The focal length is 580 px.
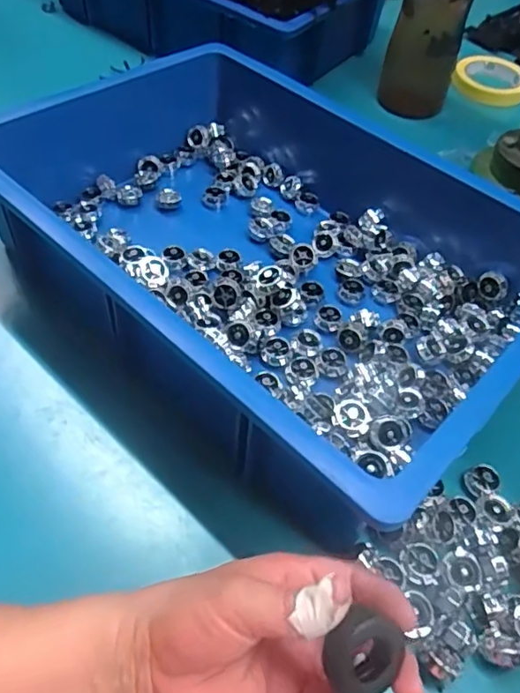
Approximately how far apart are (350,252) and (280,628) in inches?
14.72

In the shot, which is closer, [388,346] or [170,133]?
[388,346]

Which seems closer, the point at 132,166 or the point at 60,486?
the point at 60,486

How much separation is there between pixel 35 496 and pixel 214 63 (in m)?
0.479

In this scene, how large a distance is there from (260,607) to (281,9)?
71.3cm

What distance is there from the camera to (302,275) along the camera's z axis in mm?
531

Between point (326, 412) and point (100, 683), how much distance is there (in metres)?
0.208

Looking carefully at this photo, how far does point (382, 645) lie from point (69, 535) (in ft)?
0.700

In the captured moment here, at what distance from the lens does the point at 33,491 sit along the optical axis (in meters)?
0.404

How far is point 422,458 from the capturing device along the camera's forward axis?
312 millimetres

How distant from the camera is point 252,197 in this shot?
614mm

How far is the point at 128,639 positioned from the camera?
292 millimetres

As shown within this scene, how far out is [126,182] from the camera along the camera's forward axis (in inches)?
24.19

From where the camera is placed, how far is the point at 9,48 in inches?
43.97

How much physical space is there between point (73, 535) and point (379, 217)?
1.266ft

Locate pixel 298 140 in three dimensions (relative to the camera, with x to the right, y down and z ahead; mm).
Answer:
(43, -230, 632)

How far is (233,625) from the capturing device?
0.276 meters

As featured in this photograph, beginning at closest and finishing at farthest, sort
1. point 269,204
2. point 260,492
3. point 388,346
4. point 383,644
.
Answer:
point 383,644 < point 260,492 < point 388,346 < point 269,204

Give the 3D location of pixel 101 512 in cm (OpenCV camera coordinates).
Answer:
(-10.5, 11.0, 39.5)

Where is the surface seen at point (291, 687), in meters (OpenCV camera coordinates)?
(0.016, 0.165, 0.292)

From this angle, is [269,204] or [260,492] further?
[269,204]

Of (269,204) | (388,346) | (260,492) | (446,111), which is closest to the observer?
(260,492)

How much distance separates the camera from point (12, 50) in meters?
1.111
